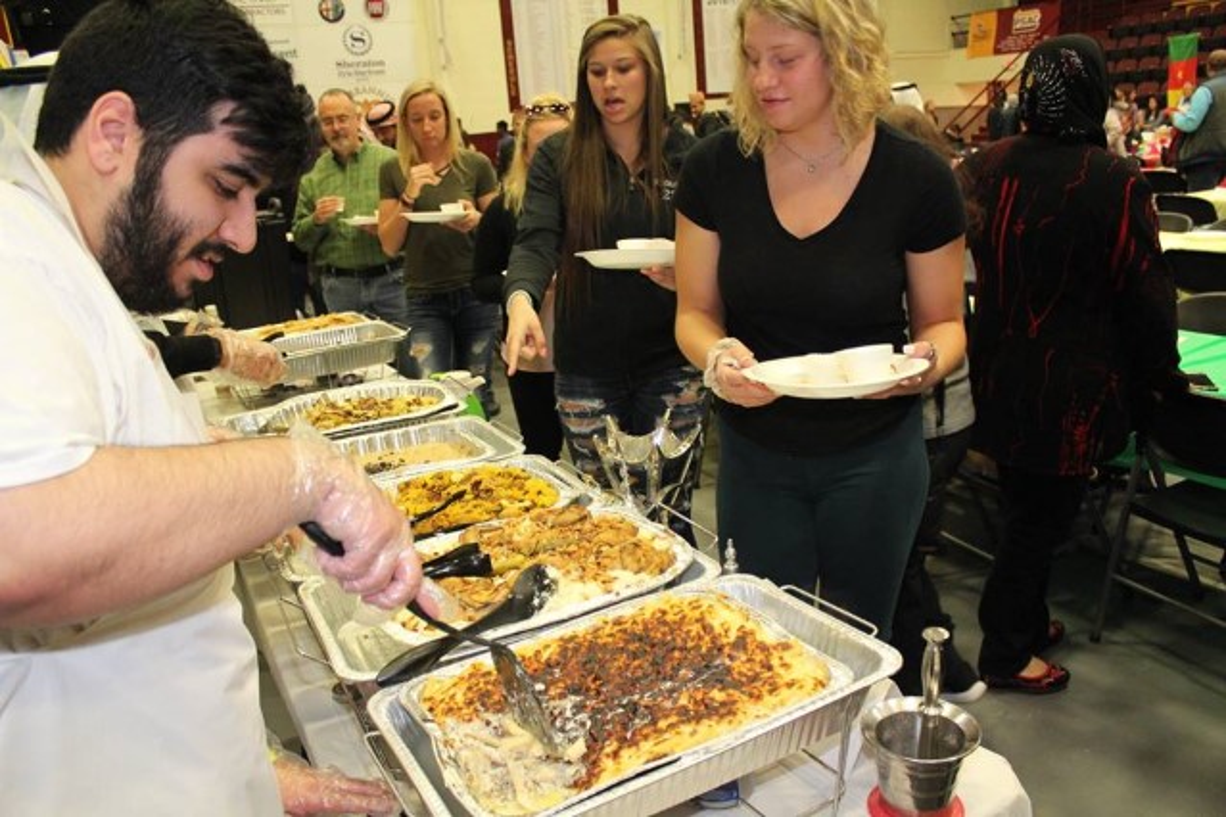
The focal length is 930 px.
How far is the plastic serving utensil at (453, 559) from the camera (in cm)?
127.4
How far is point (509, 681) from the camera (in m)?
1.020
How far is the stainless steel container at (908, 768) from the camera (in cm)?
98.2
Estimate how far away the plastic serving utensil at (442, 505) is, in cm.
163.4
